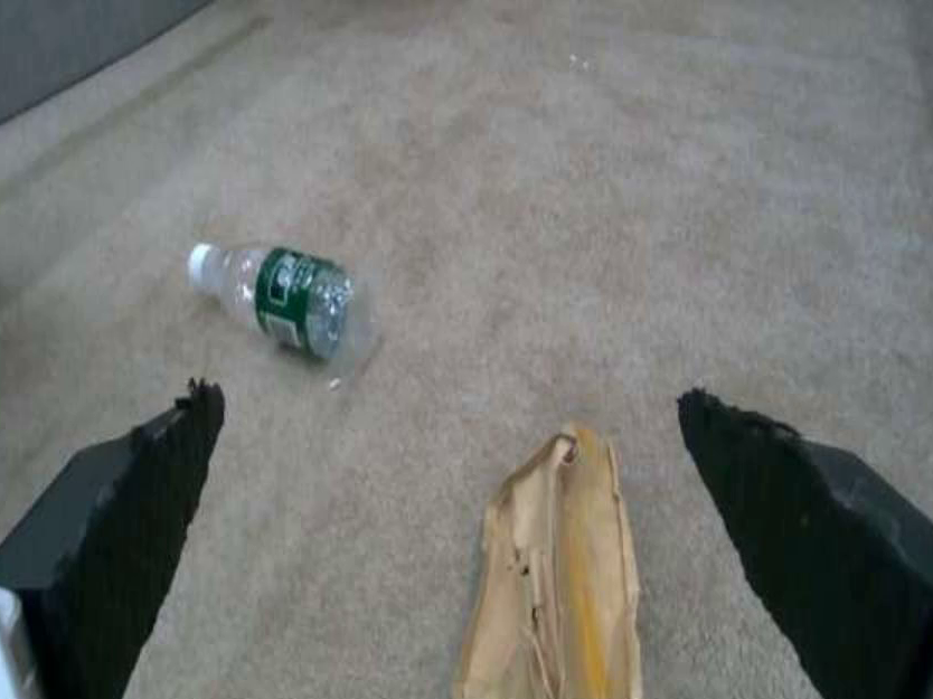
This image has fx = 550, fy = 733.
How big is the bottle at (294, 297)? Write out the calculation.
Actual size ≈ 17.3 cm
Edges: (192, 250), (373, 333)
Size in pixels = √((373 - 192)² + (333 - 250)²) = 199 px
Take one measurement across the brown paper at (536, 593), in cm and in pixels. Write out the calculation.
Actual size ≈ 8.5 cm
Edges: (477, 597), (638, 587)
Size in pixels = √((638 - 477)² + (597 - 587)²) = 161 px
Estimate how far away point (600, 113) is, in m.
0.70
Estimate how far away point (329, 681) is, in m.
0.31
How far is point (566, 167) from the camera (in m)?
0.63
